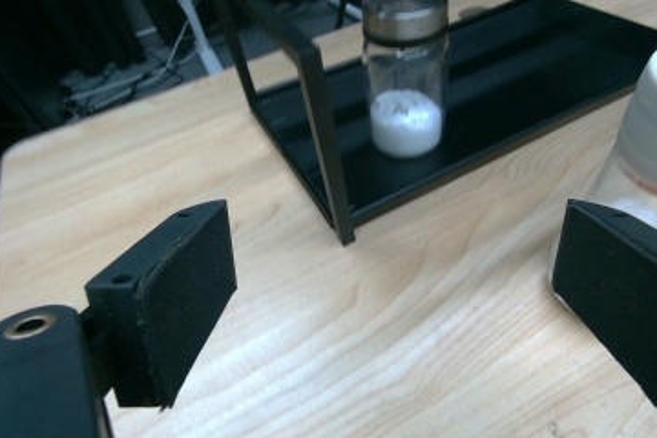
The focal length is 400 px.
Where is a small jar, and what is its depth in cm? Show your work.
Pixel: (406, 77)
Edges: (369, 79), (446, 79)
Apparent span = 446 - 369 = 77 px
Physical span ≈ 5.2 cm
Depth = focal length · physical span / apparent span = 400 · 5.2 / 77 = 27.0 cm
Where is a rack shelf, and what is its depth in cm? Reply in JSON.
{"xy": [486, 110], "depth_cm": 31.2}
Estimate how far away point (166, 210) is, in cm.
29.1
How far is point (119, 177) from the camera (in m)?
0.324
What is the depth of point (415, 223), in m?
0.260
